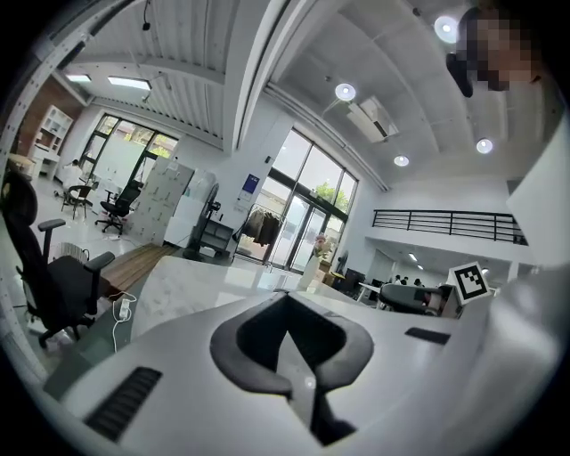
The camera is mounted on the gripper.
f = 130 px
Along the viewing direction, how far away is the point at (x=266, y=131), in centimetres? It's about 330 cm away.
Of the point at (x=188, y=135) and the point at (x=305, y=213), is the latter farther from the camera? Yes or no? Yes
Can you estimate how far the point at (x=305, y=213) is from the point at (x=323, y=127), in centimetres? The distance is about 288 cm.
